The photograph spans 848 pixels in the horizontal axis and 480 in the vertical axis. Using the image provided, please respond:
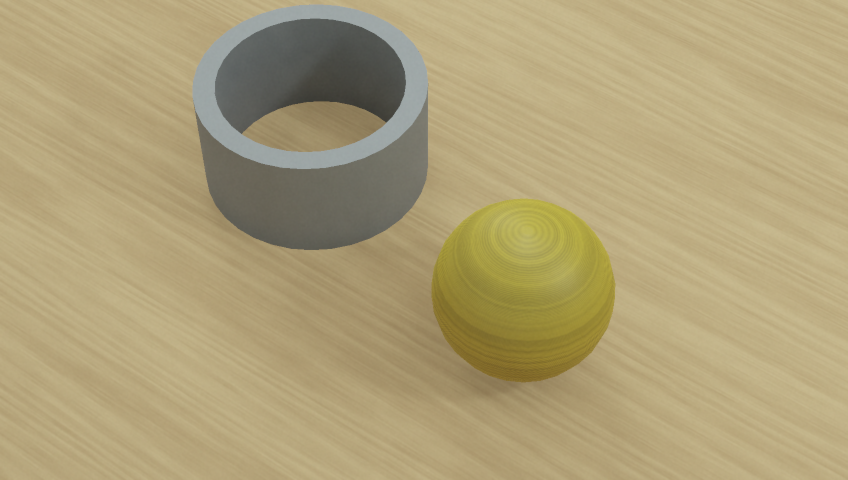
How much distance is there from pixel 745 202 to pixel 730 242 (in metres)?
0.02

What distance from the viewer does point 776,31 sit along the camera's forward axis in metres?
0.67

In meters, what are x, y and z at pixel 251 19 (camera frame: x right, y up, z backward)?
(-0.071, 0.091, -0.607)

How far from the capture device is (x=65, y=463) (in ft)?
1.73

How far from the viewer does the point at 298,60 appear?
62.4 centimetres

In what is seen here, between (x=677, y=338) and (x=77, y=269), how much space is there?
0.24 meters

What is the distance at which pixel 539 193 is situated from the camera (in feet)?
2.00

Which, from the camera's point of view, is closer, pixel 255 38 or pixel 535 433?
pixel 535 433

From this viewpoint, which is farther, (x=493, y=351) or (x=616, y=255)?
(x=616, y=255)

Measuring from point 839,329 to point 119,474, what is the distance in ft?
0.91

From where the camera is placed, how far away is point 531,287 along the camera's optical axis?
50.1 cm

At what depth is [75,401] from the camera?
0.54 m

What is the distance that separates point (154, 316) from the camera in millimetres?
569

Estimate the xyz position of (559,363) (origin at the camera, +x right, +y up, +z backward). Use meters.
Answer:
(0.048, -0.043, -0.516)

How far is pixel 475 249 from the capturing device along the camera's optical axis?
51.1 centimetres

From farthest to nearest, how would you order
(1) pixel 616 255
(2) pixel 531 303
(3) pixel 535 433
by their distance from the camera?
1. (1) pixel 616 255
2. (3) pixel 535 433
3. (2) pixel 531 303

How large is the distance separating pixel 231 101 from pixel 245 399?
0.445 feet

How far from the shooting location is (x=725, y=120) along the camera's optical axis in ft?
2.09

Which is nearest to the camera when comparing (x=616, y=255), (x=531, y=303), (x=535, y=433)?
(x=531, y=303)

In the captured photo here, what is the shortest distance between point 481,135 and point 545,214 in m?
0.12

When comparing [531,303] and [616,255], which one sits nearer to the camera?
[531,303]

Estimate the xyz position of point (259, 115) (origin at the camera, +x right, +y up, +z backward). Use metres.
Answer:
(-0.071, 0.054, -0.636)

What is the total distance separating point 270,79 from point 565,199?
0.445ft
